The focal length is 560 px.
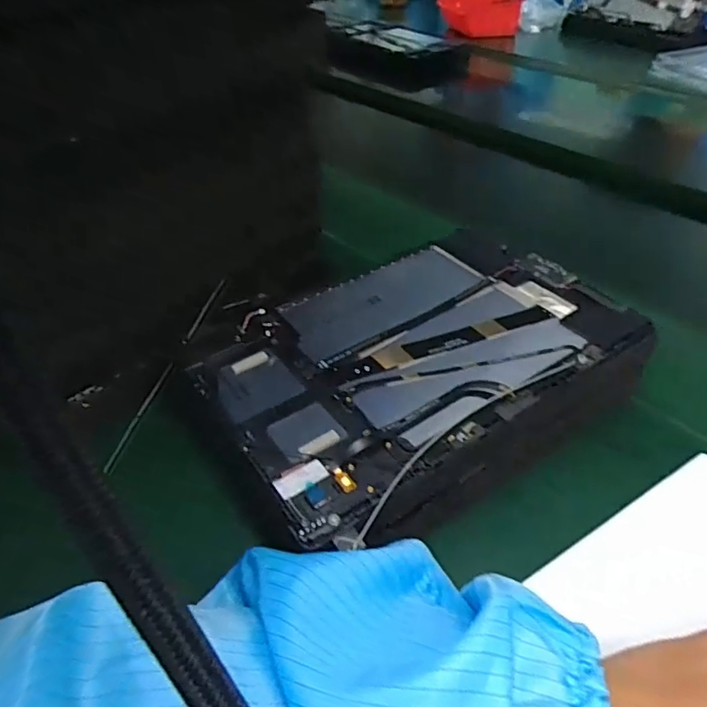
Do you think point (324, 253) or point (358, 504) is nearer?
point (358, 504)

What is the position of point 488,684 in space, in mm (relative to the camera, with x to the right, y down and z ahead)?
(42, 103, 173)

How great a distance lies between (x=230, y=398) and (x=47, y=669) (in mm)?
142

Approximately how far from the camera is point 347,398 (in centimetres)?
28.4

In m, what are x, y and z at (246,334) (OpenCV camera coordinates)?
(-0.062, -0.011, 0.324)

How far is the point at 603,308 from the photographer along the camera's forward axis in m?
0.334

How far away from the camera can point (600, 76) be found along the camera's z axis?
1.083 metres

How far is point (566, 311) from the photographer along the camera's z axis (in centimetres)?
33.5

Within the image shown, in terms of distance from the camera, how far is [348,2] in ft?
4.546

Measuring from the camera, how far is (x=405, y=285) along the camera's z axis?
1.173ft

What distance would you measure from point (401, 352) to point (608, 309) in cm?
12.9

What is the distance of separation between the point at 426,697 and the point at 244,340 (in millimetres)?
204

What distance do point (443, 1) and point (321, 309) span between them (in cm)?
106.6

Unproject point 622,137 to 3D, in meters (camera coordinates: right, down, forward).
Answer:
(0.522, -0.420, 1.085)

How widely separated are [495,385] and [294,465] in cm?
11.2

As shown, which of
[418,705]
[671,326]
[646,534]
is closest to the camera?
[418,705]

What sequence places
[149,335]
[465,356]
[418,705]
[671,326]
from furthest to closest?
[671,326] > [149,335] > [465,356] > [418,705]

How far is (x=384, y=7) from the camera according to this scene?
1250mm

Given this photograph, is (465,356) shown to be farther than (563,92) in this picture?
No

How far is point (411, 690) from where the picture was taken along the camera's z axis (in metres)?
0.169

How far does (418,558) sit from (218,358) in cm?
14.7

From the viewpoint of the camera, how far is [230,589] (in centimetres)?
25.4

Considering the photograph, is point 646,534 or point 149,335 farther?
point 646,534
